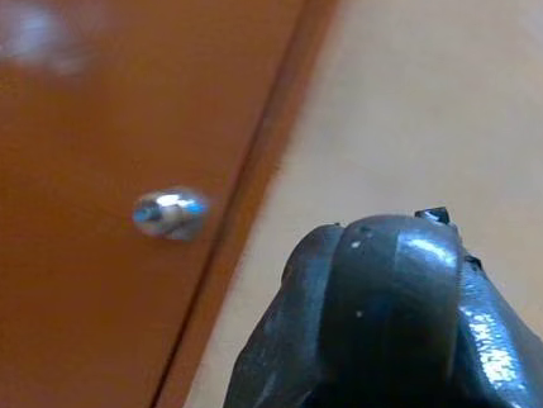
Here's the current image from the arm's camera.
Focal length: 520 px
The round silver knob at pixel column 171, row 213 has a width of 0.053 meters.
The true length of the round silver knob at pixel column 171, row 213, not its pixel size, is 0.078 meters.
